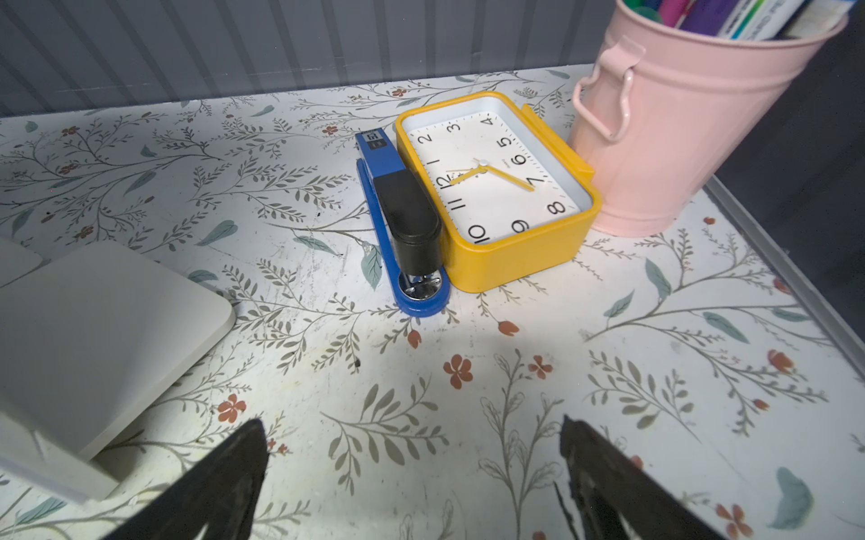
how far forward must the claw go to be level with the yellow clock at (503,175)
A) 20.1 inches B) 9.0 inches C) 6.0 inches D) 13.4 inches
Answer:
C) 6.0 inches
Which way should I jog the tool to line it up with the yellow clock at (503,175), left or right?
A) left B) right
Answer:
B) right
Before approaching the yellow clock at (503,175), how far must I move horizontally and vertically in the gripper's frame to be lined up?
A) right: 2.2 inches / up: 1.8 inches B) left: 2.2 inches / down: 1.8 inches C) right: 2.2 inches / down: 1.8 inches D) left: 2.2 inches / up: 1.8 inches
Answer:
A) right: 2.2 inches / up: 1.8 inches
